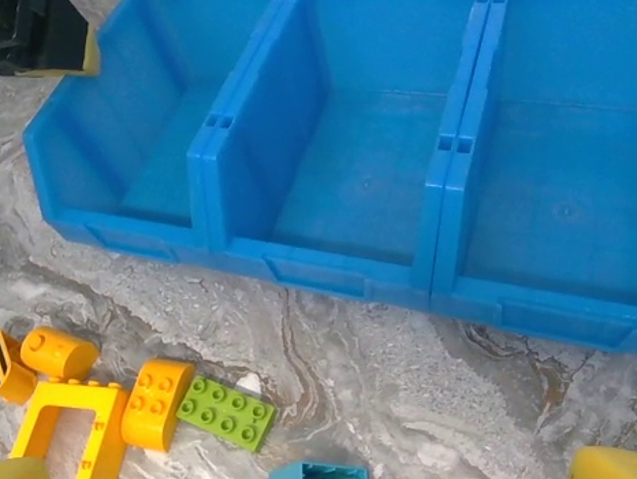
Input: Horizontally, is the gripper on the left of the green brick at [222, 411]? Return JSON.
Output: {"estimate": false}
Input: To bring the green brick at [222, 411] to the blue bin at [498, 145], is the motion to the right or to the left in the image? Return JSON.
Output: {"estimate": "right"}
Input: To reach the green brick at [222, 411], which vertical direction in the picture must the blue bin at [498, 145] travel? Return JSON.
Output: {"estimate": "down"}
